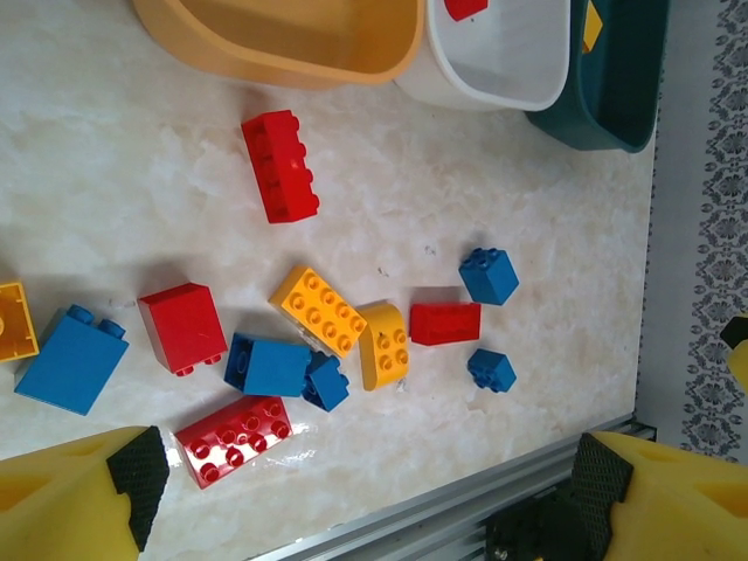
What would you say the width of the blue brick seen at <489, 367> is?
Approximately 4.5 cm.
Figure out whether the orange tub seen at <295, 43> or the white tub seen at <497, 59> is nearer the camera.
The orange tub.
How wide must the gripper open to fit around the big blue block seen at <66, 376>?
Approximately 3.2 cm.
Farther one, the big blue block seen at <66, 376> or the blue brick seen at <489, 367>?
The blue brick.
